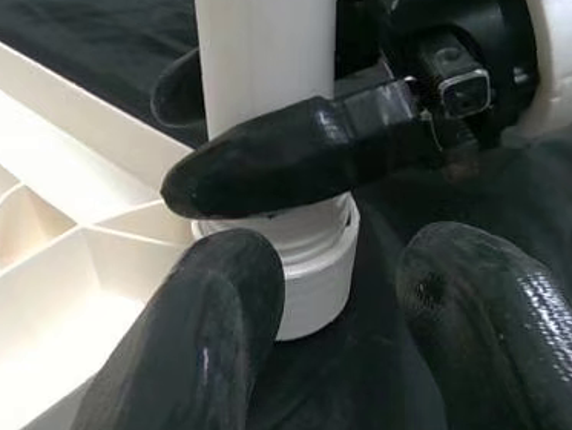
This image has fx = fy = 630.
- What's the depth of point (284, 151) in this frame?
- Roughly 13.5 centimetres.
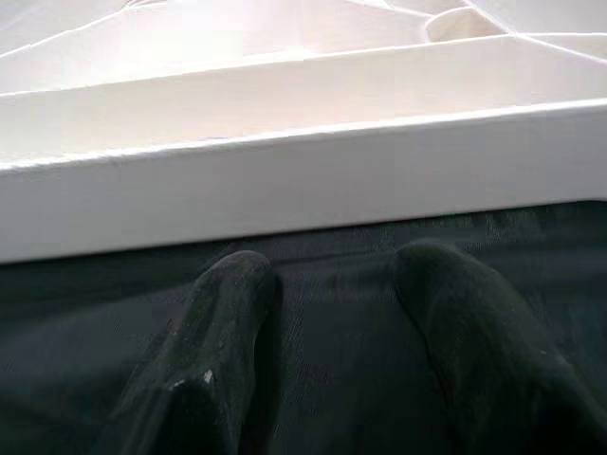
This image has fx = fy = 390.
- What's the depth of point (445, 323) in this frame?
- Roughly 7.3 centimetres.
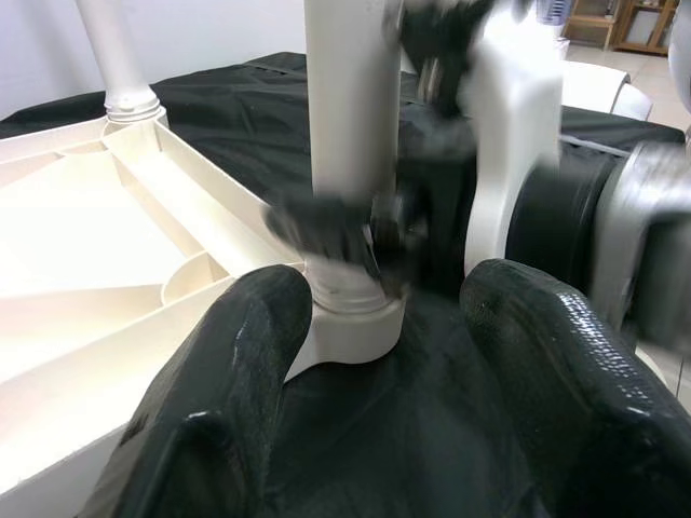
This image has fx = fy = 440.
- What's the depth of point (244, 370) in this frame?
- Roughly 6.0 centimetres.
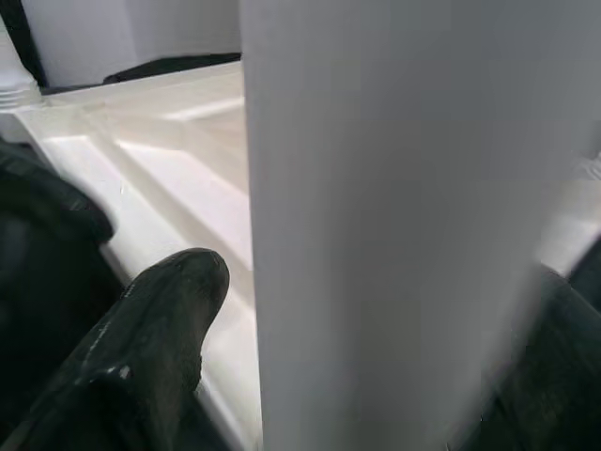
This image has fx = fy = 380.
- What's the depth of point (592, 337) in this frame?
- Roughly 6.3 centimetres.
